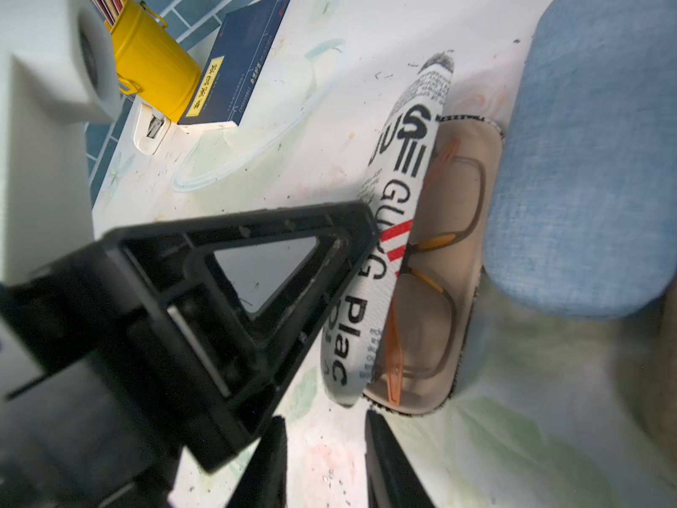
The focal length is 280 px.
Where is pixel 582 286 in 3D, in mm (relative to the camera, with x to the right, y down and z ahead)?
(77, 10, 95)

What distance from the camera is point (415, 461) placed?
0.485ft

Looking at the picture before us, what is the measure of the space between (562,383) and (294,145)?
254 millimetres

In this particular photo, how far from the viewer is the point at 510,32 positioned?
20.1 cm

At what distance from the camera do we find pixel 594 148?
3.86 inches

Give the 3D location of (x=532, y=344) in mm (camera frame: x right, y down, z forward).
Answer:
(92, 40, 141)

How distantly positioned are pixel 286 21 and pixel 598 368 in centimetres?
43.3

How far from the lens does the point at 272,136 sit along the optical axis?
300 millimetres

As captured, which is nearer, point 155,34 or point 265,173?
point 265,173

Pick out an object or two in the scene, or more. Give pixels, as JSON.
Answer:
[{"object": "case", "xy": [480, 241]}, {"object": "glasses", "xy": [429, 282]}]

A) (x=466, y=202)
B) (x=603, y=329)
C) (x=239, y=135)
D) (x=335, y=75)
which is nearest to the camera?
(x=603, y=329)

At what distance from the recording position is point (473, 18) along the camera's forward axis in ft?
0.72

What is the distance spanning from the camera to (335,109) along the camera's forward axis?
0.26 meters

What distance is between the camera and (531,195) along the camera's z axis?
0.11 m

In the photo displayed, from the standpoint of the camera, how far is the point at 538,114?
0.373 feet

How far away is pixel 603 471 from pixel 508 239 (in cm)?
9.5

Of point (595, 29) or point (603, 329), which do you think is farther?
point (603, 329)

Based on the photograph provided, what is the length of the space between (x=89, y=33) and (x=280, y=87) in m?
0.27
